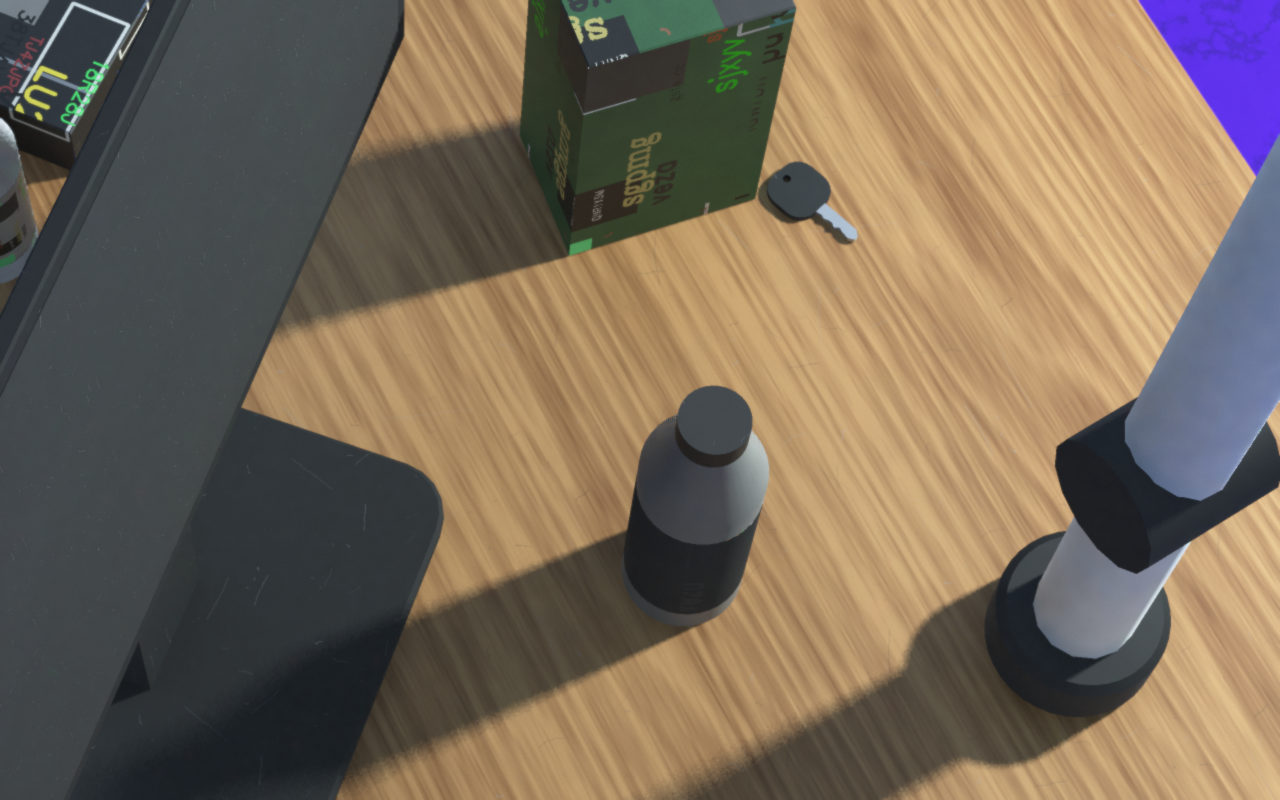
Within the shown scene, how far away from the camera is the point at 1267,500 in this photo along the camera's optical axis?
4.446ft

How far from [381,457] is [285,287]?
0.424 ft

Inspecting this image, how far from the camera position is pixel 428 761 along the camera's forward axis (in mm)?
1276

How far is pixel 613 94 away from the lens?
125.8 centimetres

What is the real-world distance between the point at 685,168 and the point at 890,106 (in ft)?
0.44

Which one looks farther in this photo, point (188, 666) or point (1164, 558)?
point (188, 666)

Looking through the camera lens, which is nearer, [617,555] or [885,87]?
[617,555]

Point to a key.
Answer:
[806,197]

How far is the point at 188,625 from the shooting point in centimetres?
128.4

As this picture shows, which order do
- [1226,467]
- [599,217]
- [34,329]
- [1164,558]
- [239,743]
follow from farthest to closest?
[599,217], [239,743], [1164,558], [1226,467], [34,329]

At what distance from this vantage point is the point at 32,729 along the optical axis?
1046 mm

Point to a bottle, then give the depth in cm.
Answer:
(695,509), 120.1 cm

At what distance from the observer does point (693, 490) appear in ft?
3.92

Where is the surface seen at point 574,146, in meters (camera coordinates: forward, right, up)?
(1.300, -0.029, 0.111)

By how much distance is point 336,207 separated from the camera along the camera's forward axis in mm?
1385

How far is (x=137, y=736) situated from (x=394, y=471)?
0.16m

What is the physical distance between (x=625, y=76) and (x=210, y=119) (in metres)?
0.28

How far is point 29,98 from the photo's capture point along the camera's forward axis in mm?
1354

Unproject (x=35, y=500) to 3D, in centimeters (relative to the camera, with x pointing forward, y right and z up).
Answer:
(95.0, -19.3, -3.2)
